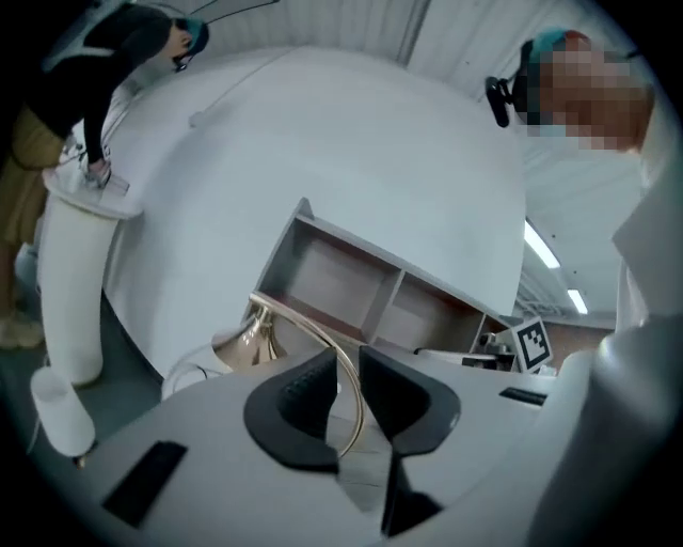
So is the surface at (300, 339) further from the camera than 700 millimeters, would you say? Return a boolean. false
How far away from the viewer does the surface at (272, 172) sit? approximately 541 millimeters
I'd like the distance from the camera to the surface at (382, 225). approximately 548 millimeters
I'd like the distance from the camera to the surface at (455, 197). approximately 574 millimeters
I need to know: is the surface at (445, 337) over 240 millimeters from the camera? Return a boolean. true
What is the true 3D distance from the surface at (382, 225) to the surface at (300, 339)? approximately 476 millimeters
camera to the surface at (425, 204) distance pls approximately 562 millimeters
